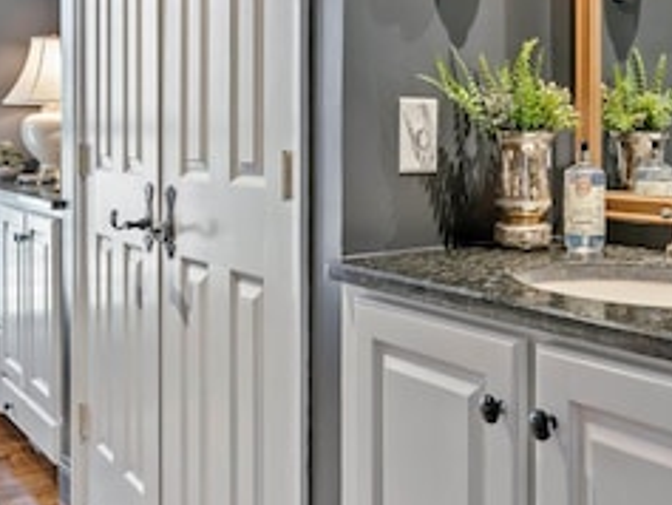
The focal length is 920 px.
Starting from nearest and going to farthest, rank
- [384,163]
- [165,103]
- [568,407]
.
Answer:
[568,407] < [384,163] < [165,103]

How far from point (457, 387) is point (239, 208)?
2.59 ft

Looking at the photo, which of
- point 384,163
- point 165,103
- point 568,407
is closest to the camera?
point 568,407

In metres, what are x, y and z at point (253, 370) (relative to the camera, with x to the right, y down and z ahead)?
(-0.17, 0.24, 2.03)

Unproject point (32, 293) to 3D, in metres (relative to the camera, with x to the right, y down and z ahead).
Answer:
(-1.08, 0.13, 3.47)

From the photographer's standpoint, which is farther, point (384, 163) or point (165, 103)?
point (165, 103)

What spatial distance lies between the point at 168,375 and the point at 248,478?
1.43 ft

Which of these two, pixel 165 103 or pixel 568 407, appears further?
pixel 165 103

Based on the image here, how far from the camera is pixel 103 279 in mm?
2812

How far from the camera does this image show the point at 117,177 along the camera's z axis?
2676 mm

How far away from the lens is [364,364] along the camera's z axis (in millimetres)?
1658

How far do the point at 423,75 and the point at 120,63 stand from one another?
118cm

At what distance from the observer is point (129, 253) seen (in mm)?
2612

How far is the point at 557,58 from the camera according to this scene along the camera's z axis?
192 centimetres

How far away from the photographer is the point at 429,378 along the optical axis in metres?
1.50

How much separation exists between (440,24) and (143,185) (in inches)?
41.0

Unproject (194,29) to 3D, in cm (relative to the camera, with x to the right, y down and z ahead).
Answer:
(-34, -54, 220)

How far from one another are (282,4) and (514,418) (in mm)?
967

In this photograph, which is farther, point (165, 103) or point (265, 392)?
point (165, 103)

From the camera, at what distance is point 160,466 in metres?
2.50

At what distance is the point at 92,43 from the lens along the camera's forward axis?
2.86 meters

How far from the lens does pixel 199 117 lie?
2.19 m

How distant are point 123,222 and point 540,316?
5.36 feet
